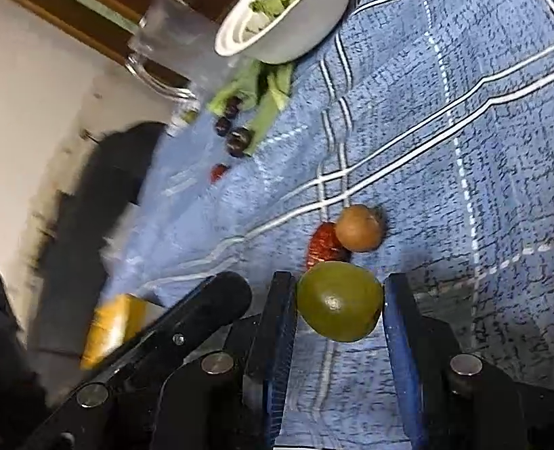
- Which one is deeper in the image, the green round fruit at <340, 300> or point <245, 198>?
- point <245, 198>
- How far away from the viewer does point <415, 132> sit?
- 19.2 centimeters
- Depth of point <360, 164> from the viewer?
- 22.0 centimeters
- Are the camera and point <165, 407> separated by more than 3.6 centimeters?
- yes
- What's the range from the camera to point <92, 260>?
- 124.4 centimeters
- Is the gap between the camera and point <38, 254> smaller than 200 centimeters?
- yes
